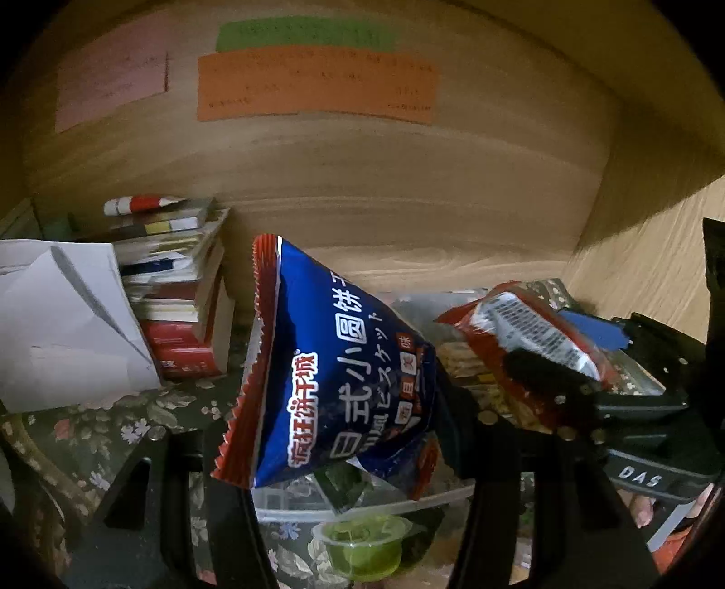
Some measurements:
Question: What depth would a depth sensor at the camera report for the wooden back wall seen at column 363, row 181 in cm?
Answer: 24.4

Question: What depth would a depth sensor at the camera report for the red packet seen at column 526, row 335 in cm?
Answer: 12.3

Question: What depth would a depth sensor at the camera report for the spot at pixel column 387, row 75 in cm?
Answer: 18.0

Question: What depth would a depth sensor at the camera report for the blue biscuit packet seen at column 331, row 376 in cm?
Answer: 6.9

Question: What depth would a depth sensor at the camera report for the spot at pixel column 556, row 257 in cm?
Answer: 36.8

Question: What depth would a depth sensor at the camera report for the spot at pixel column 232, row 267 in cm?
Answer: 26.7

